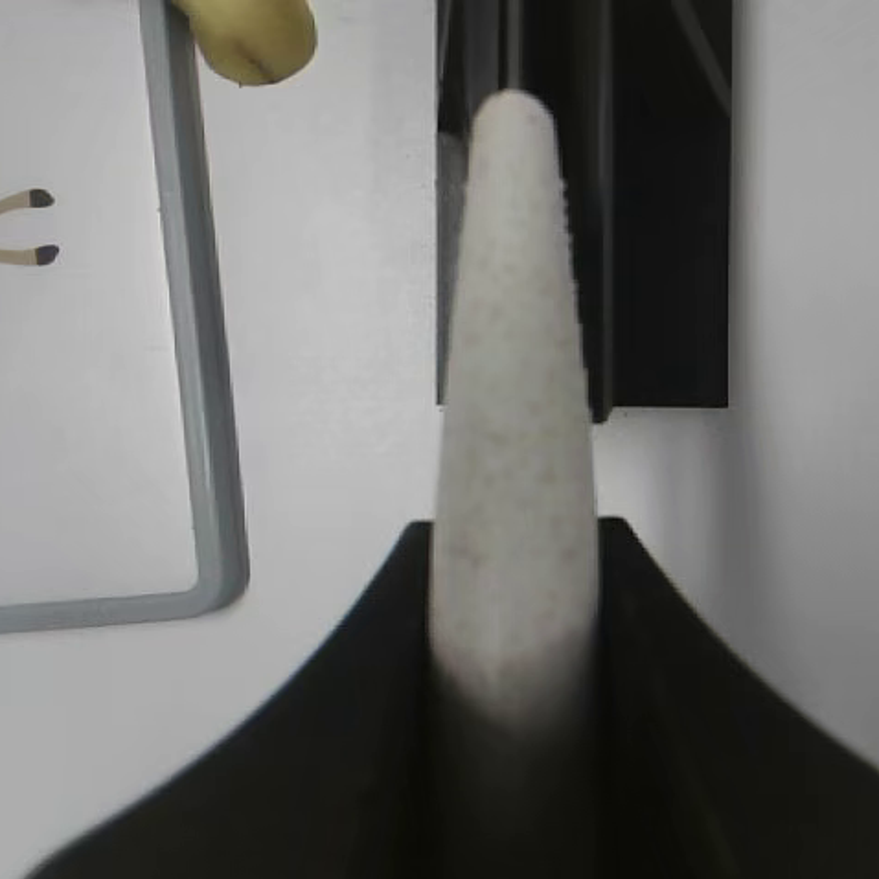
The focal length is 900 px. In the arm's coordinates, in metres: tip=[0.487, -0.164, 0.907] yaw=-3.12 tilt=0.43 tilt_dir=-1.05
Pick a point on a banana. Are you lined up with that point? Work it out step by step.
Banana: at (256, 41)
Going straight down, the gripper lands at: (518, 596)
Offset right in the picture ≈ -0.096 m
Offset up in the picture ≈ 0.119 m
Picture right, in the arm's axes = (cos(yaw), sin(yaw)) = (cos(-3.12), sin(-3.12)) = (-1.000, -0.022)
Picture up, in the arm's axes = (-sin(yaw), cos(yaw)) = (0.022, -1.000)
Move = offset right × picture right + offset up × picture up = -0.096 × (-1.000, -0.022) + 0.119 × (0.022, -1.000) = (0.099, -0.117) m
Target = tip + move = (0.487, -0.164) + (0.099, -0.117) = (0.586, -0.281) m
Length of the move = √(0.099² + (-0.117)²) = 0.153 m
Lined up (within 0.02 m)? 0.153 ≥ 0.02, so no
